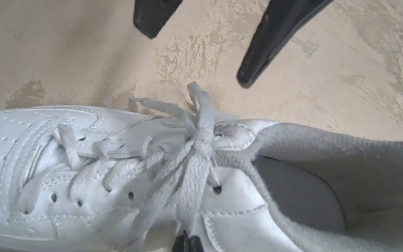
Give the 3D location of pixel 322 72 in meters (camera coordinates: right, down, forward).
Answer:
(0.145, -0.061, 0.284)

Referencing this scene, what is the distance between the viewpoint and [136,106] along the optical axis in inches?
8.40

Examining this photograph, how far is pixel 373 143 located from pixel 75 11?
29.0 centimetres

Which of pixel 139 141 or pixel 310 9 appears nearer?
pixel 310 9

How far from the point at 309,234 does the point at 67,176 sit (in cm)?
11.3

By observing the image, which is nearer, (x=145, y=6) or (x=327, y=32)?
(x=145, y=6)

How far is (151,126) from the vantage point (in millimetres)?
137

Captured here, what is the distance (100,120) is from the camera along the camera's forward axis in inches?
5.71

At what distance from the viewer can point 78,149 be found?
0.117 m

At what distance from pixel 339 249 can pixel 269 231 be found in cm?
3.7

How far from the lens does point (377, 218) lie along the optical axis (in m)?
0.128

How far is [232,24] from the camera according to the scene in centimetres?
28.7

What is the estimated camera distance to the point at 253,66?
0.260 feet

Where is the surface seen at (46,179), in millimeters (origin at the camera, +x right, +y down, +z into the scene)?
(-74, 24, 105)

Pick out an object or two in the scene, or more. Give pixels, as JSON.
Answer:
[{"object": "laces", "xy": [195, 148]}]

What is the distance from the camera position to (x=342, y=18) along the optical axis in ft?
1.109

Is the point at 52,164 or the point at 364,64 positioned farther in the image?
the point at 364,64
